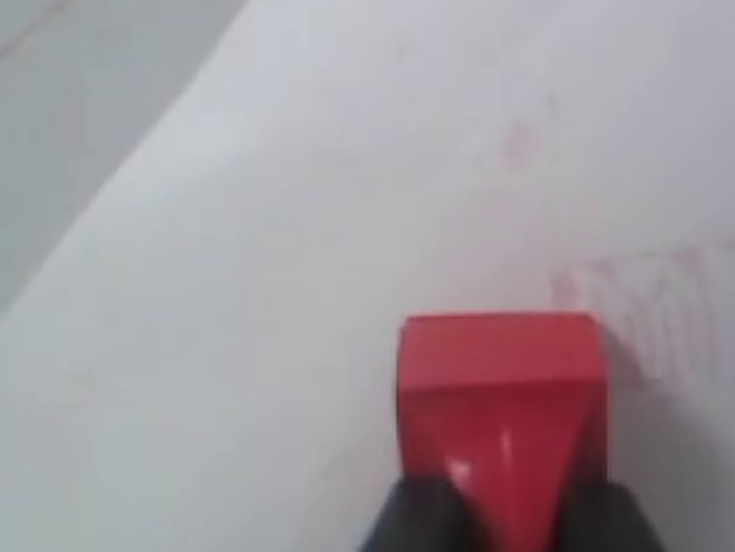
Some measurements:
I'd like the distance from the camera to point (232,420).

15.4 centimetres

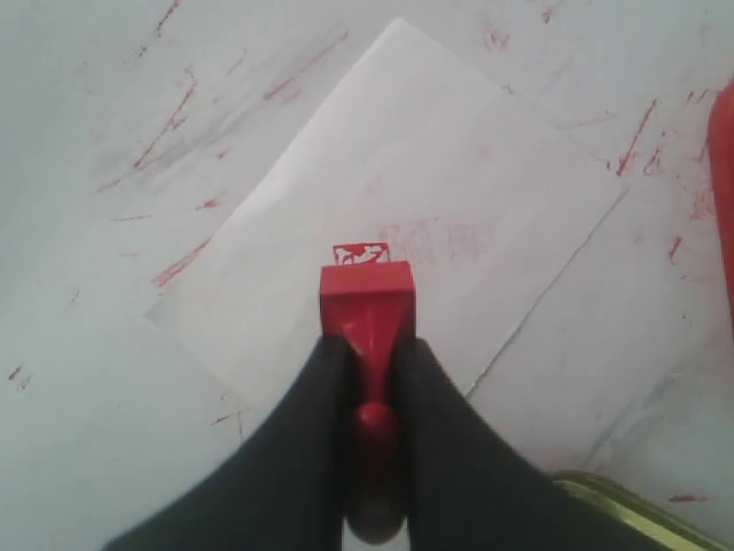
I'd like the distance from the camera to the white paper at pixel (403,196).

20.4 centimetres

